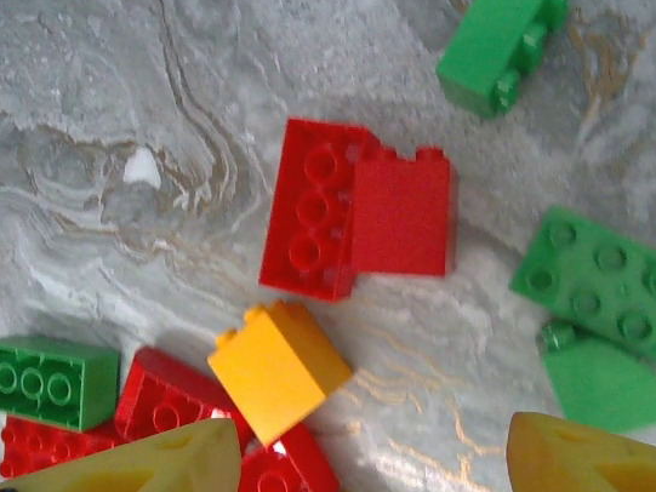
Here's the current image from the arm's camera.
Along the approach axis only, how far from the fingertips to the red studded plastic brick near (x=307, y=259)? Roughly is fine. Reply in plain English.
In the gripper's forward direction, the gap from the tips to the red studded plastic brick near (x=307, y=259) measures 9 cm.
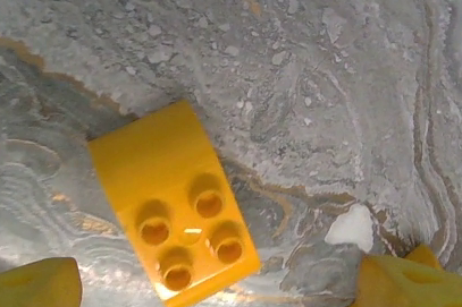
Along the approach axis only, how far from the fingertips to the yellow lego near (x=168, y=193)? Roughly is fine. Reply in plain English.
In the gripper's forward direction, the gap from the tips to the yellow lego near (x=168, y=193) measures 3 cm.
